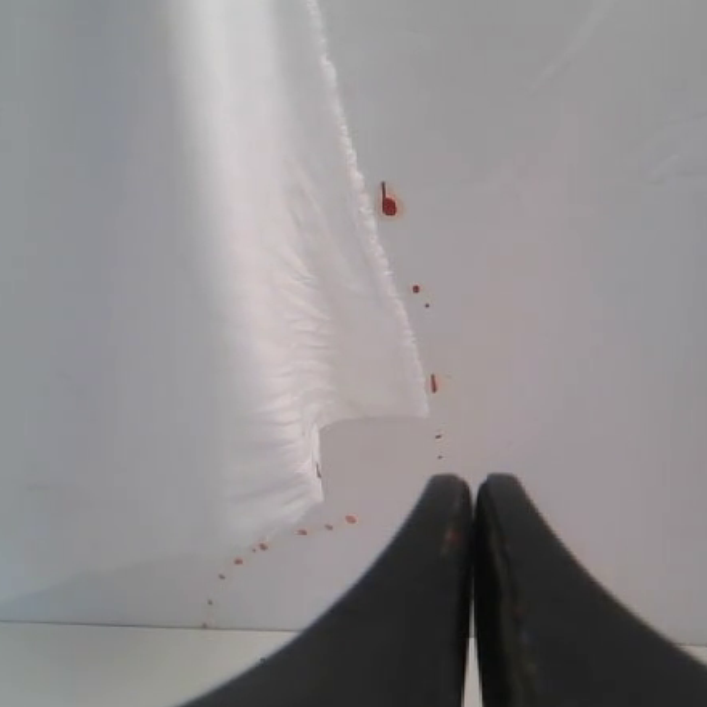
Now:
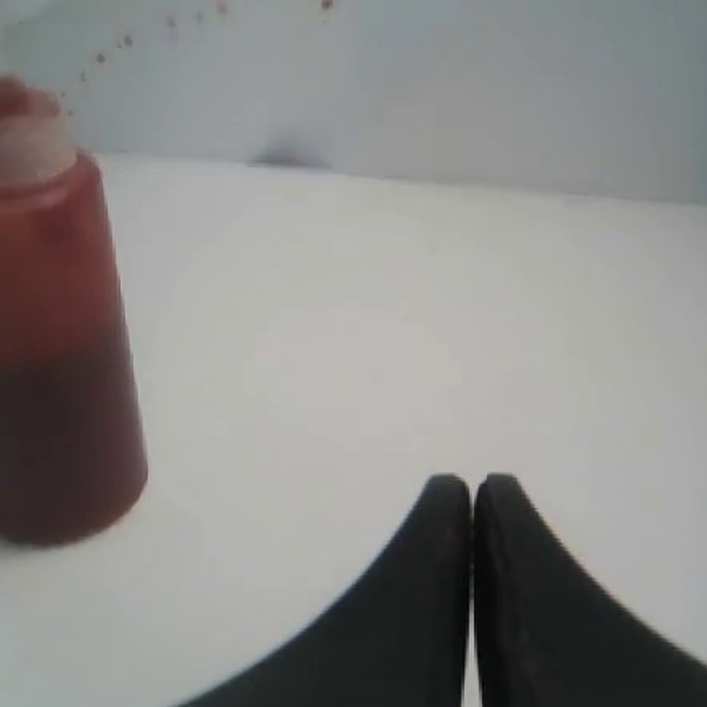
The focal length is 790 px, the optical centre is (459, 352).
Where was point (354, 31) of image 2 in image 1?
hidden
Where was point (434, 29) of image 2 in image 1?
[556, 510]
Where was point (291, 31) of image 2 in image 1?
hidden
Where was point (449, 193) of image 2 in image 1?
hidden
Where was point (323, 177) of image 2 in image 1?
hidden
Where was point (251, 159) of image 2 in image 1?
hidden
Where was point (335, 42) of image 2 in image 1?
hidden
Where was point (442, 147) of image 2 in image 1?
hidden
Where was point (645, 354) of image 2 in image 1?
out of view
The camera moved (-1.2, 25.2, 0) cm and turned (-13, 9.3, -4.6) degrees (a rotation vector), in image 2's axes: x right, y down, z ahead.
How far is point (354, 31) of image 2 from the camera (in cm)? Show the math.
In image 1: hidden, so can't triangulate
Estimated depth ≈ 67.1 cm
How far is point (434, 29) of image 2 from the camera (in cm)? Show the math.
In image 1: (556, 510)
Lens distortion: small
Without the rotation = (556, 510) rotated by (13, -9.3, 4.6) degrees = (421, 330)
Shift in y = 330 - 29 = 301 px
Pixels from centre = 330 - 352 = -22 px
Depth = (focal length · move down - pixels from centre · move ahead) / shift = (790 · 25.2 - (-22) · 0) / 301 = (19908 - 0) / 301 = 19908 / 301 = 66.1 cm
